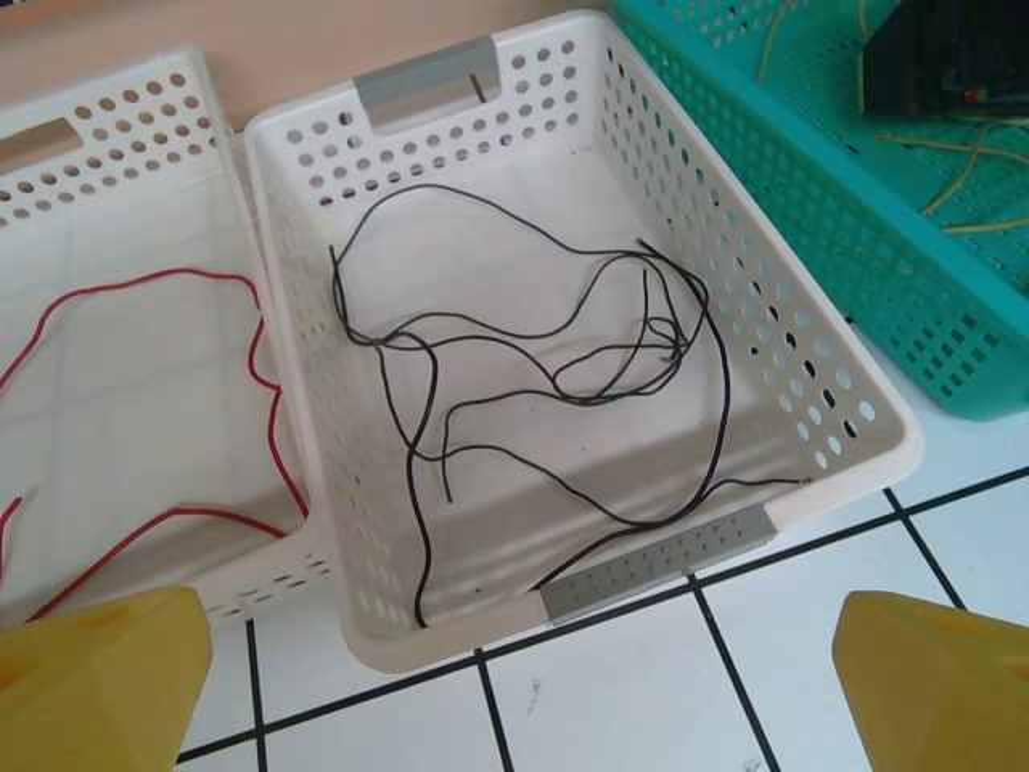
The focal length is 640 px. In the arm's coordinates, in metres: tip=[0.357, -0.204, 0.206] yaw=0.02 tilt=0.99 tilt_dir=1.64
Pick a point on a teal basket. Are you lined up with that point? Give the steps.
Teal basket: pixel (941, 298)
Spot straight below the gripper: (557, 709)
Error right in the picture ≈ 0.161 m
Error up in the picture ≈ 0.141 m
Picture right, in the arm's axes = (cos(yaw), sin(yaw)) = (cos(0.02), sin(0.02)) = (1.000, 0.020)
Picture up, in the arm's axes = (-sin(yaw), cos(yaw)) = (-0.020, 1.000)
Move = error right × picture right + error up × picture up = 0.161 × (1.000, 0.020) + 0.141 × (-0.020, 1.000) = (0.158, 0.144) m
New position = tip + move = (0.357, -0.204) + (0.158, 0.144) = (0.515, -0.060) m
Distance to move = √(0.158² + 0.144²) = 0.214 m
Lined up (within 0.02 m)? 0.214 ≥ 0.02, so no
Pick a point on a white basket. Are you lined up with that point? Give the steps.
White basket: pixel (566, 145)
Spot straight below the gripper: (557, 709)
Error right in the picture ≈ 0.018 m
Error up in the picture ≈ 0.323 m
Picture right, in the arm's axes = (cos(yaw), sin(yaw)) = (cos(0.02), sin(0.02)) = (1.000, 0.020)
Picture up, in the arm's axes = (-sin(yaw), cos(yaw)) = (-0.020, 1.000)
Move = error right × picture right + error up × picture up = 0.018 × (1.000, 0.020) + 0.323 × (-0.020, 1.000) = (0.012, 0.323) m
New position = tip + move = (0.357, -0.204) + (0.012, 0.323) = (0.369, 0.119) m
Distance to move = √(0.012² + 0.323²) = 0.323 m
Lined up (within 0.02 m)? 0.323 ≥ 0.02, so no
